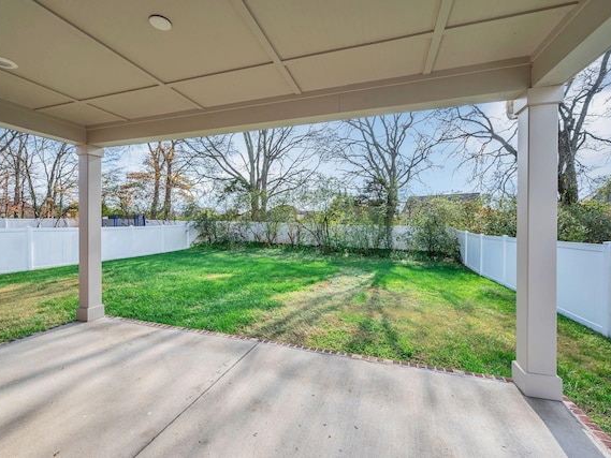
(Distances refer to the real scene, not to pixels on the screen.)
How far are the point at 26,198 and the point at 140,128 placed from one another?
13704mm

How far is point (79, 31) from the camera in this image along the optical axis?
1.83 meters

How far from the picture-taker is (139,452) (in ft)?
5.61

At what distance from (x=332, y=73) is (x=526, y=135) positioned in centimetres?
166

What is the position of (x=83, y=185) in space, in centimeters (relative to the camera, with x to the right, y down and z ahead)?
(-302, -60, 384)

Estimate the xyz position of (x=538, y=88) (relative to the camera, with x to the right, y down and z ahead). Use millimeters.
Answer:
(1800, -1090, 2353)

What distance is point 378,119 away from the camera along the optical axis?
44.9 ft

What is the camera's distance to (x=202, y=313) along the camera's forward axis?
4.35 m

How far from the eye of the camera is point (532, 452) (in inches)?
72.1

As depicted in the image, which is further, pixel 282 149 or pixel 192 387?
pixel 282 149

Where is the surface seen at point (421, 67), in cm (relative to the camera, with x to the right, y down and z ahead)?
(93, -131, 241)

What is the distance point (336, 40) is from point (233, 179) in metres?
11.9

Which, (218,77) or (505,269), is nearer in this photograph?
(218,77)

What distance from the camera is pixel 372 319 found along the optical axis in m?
4.26

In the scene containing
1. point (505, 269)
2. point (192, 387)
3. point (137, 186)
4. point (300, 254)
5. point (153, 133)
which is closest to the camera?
point (192, 387)

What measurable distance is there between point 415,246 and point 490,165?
348 centimetres

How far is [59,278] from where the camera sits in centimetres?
640

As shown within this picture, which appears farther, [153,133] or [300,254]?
[300,254]

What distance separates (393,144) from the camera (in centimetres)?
1350

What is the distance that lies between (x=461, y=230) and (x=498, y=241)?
2.83 m

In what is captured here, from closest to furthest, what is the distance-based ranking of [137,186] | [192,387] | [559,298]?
1. [192,387]
2. [559,298]
3. [137,186]

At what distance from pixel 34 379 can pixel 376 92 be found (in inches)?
154

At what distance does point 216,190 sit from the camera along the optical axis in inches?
521
